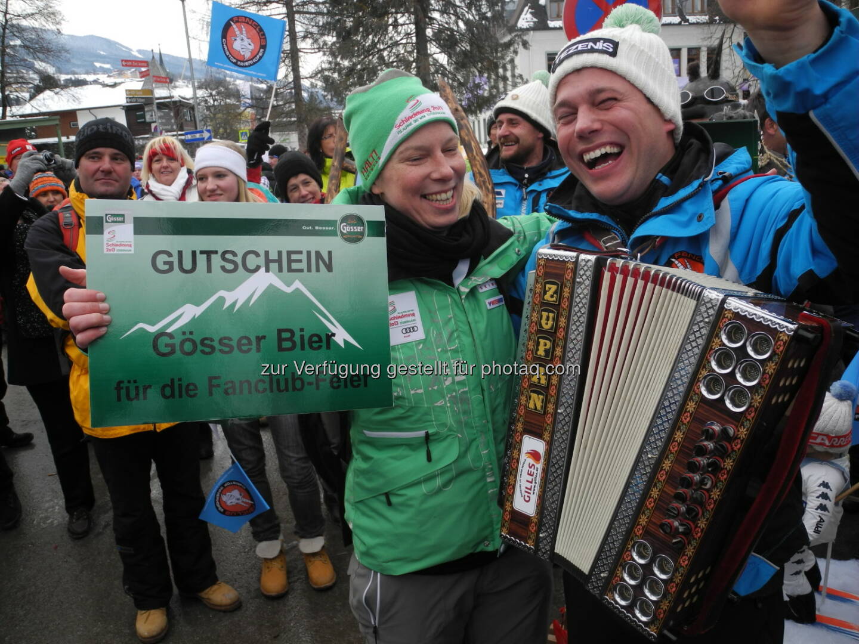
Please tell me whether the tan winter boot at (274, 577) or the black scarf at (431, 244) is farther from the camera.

The tan winter boot

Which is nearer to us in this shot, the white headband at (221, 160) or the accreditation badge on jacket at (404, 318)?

The accreditation badge on jacket

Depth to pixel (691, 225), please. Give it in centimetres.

134.3 cm

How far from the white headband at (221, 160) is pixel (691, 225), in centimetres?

187.1 cm

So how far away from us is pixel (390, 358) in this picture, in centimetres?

152.2 cm

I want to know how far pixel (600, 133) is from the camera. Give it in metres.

1.411 m

